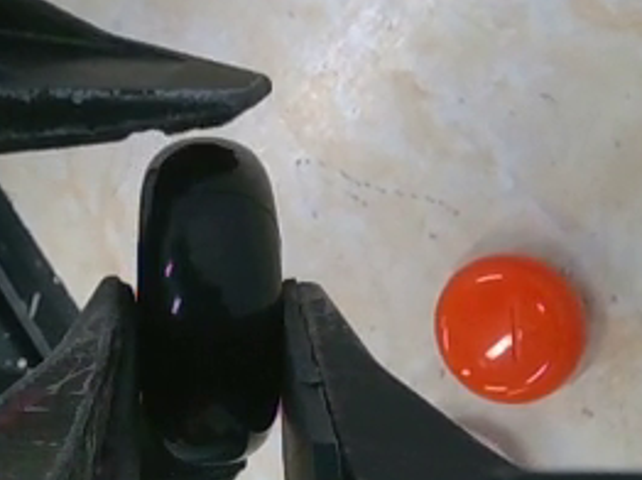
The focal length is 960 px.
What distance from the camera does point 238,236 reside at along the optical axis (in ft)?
0.425

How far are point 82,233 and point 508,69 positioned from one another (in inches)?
8.03

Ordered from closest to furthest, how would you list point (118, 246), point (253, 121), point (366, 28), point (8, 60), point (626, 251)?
point (8, 60), point (626, 251), point (366, 28), point (253, 121), point (118, 246)

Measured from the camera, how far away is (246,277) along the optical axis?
5.09 inches

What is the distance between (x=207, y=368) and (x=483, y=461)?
0.054m

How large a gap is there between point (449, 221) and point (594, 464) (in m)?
0.093

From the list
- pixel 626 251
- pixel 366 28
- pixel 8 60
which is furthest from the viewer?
pixel 366 28

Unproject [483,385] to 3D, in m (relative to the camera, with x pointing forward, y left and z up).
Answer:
(0.323, -0.053, -0.047)

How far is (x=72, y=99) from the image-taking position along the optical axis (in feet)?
0.401

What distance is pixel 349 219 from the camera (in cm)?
36.4

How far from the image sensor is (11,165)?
0.449 meters

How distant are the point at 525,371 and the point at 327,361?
0.217m

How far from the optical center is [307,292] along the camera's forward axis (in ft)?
0.450

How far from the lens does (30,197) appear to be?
0.443 metres

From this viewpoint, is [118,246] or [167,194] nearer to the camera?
[167,194]

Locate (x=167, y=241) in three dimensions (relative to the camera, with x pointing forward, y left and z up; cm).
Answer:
(13.0, 2.1, 0.0)

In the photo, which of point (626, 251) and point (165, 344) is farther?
point (626, 251)

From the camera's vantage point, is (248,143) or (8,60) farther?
(248,143)

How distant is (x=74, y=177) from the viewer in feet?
1.406

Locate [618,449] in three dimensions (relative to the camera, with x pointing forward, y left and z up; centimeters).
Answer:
(32.3, -9.5, -6.7)

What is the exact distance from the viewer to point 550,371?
313mm

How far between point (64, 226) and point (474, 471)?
1.233 feet

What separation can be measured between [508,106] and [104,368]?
25.4 cm
